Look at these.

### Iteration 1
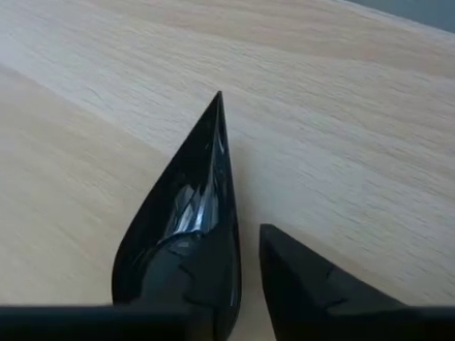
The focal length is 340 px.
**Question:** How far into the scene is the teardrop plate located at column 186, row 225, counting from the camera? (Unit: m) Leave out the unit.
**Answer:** 0.110

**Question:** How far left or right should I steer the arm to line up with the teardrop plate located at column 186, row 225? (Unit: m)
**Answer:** left by 0.019


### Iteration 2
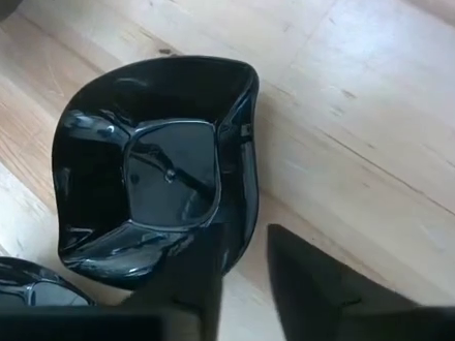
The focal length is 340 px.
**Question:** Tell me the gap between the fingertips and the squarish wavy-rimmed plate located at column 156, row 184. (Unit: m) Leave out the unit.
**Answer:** 0.033


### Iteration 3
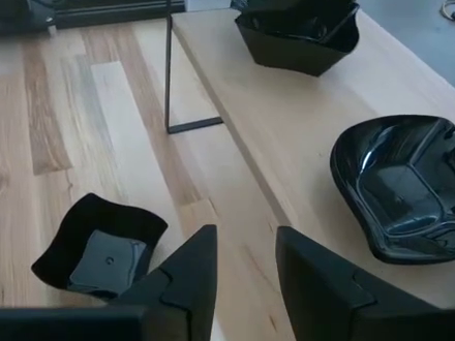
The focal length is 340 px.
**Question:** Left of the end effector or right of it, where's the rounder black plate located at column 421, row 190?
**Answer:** right


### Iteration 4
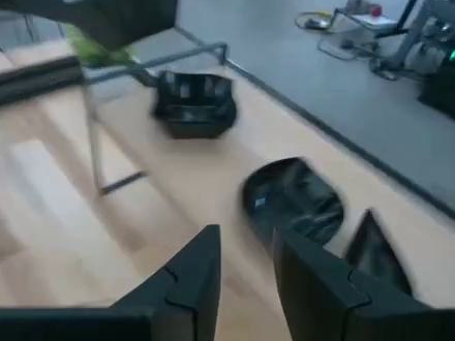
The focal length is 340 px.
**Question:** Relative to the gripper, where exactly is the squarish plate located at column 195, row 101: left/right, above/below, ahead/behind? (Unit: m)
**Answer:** left by 0.029, then up by 0.007, then forward by 0.273


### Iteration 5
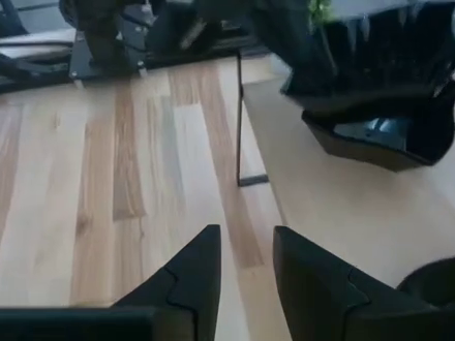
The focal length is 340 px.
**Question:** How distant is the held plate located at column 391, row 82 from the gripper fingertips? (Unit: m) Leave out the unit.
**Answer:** 0.156

